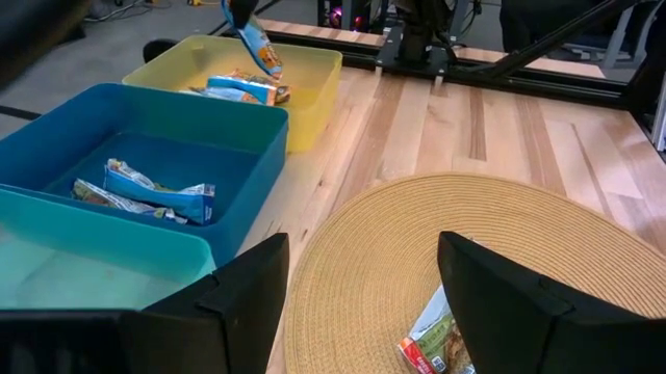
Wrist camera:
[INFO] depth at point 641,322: 44 millimetres.
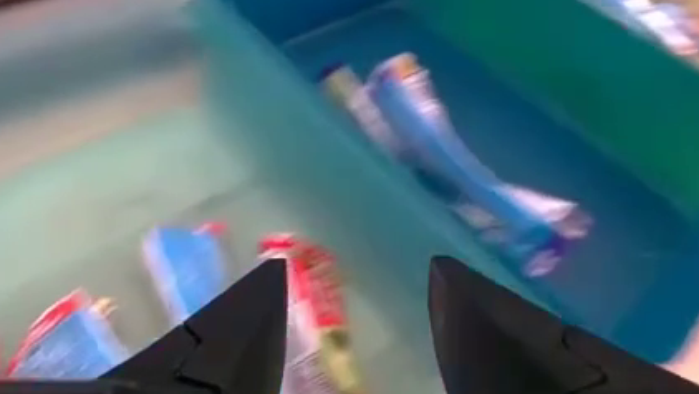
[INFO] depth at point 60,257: 218 millimetres.
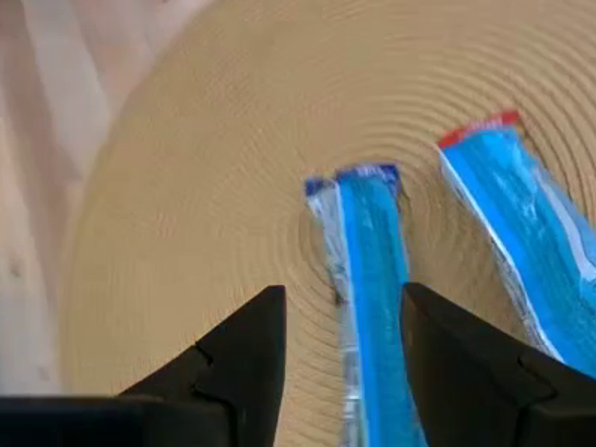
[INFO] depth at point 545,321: 159 millimetres.
